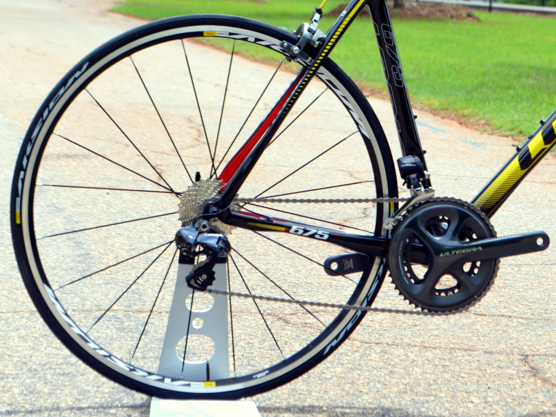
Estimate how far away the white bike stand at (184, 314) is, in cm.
286.3
